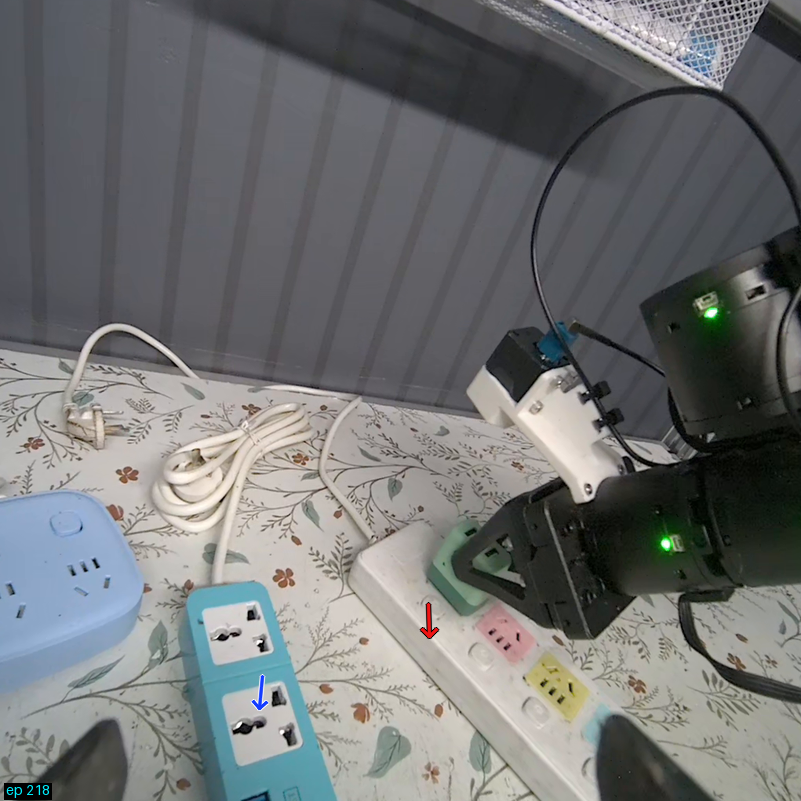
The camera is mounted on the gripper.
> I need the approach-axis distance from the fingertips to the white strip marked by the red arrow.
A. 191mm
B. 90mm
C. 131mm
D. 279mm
A.
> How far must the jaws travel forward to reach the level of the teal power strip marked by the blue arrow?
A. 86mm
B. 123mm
B.
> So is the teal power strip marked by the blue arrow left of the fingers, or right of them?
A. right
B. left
B.
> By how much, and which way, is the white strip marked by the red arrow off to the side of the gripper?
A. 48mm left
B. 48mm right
B.
